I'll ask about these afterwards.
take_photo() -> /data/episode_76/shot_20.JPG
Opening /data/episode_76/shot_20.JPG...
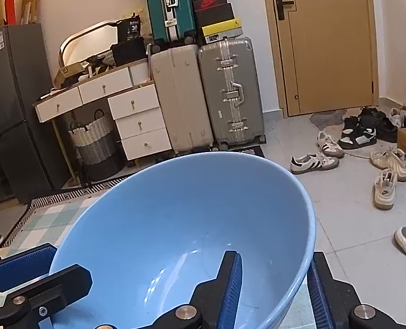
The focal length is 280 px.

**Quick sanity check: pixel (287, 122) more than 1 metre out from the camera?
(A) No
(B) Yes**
B

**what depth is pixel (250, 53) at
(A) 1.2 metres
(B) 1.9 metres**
B

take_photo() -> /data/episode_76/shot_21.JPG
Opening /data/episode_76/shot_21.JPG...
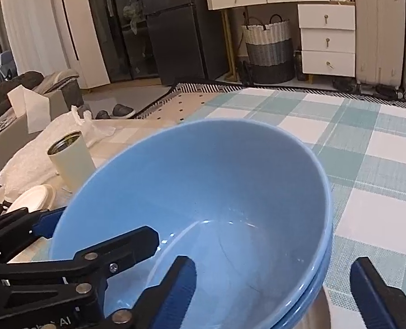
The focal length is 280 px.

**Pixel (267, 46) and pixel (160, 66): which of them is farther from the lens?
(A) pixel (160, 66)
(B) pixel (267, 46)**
A

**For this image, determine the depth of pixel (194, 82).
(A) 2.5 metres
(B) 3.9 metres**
A

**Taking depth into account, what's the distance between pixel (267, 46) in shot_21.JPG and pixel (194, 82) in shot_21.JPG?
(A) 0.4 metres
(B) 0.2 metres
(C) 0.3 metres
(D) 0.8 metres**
D

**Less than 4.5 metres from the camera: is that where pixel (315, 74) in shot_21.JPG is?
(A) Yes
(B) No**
A

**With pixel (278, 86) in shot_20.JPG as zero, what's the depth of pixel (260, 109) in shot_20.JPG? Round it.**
-0.5 metres

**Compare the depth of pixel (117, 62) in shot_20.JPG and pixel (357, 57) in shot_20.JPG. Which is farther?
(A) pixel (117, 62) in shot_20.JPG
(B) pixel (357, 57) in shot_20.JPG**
B

